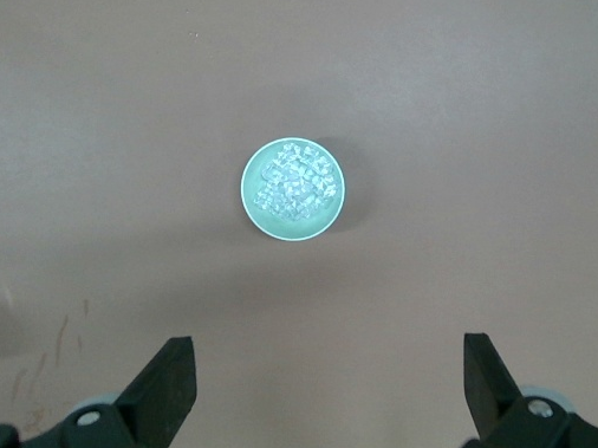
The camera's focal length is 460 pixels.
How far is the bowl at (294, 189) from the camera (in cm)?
60.6
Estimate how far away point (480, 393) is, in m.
0.127
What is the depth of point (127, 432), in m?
0.101
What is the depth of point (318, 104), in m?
0.634
